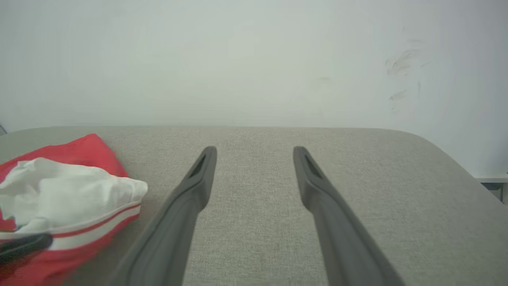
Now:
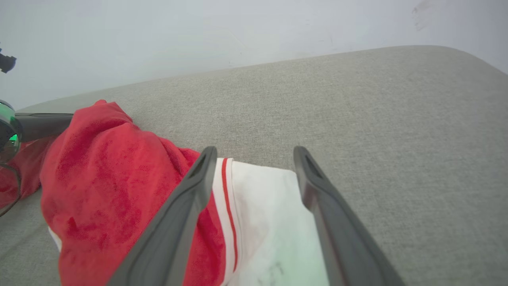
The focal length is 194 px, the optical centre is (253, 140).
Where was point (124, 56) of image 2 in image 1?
[139, 97]
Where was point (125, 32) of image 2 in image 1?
[146, 78]
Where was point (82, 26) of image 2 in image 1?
[108, 67]
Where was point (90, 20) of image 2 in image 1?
[117, 63]
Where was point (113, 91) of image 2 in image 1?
[126, 130]
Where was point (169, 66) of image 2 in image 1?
[178, 111]
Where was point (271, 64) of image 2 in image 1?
[270, 130]
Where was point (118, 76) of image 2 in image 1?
[129, 112]
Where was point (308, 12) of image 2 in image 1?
[304, 89]
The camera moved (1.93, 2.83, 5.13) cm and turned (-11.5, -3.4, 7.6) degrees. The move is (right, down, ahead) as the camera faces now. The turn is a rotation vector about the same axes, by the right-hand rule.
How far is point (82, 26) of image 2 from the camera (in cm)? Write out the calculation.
Match in image 1: (108, 67)
Lens distortion: too large to triangulate
Depth by eye ~ 48.1 cm
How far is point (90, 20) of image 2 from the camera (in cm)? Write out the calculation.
Match in image 1: (117, 63)
Lens distortion: too large to triangulate
Depth by eye ~ 47.0 cm
